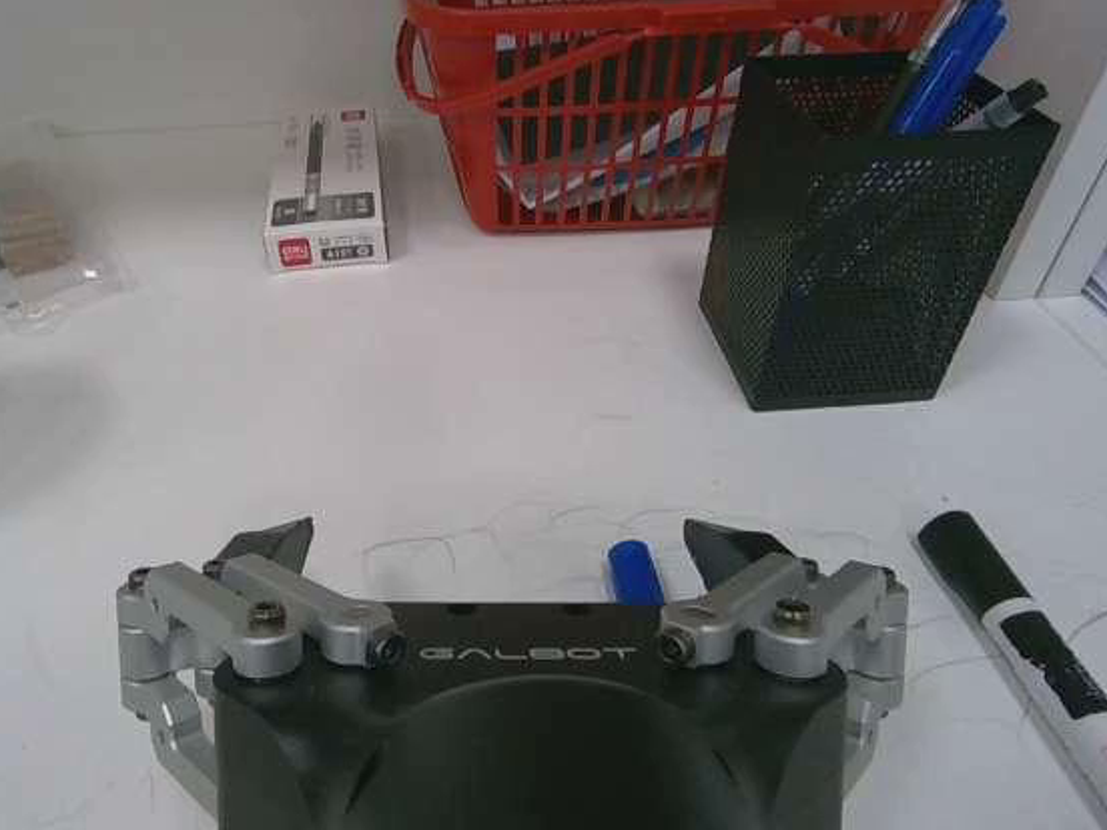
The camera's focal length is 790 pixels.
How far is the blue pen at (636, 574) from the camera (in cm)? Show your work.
True size ≈ 1.4 cm
Opposite edges: (610, 580), (657, 570)
Size in pixels = √((657 - 610)² + (580 - 570)²) = 48 px
Depth = focal length · true size / size in pixels = 790 · 1.4 / 48 = 23.0 cm
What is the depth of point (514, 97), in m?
0.339
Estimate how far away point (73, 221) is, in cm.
40.7
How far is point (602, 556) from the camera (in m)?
0.249
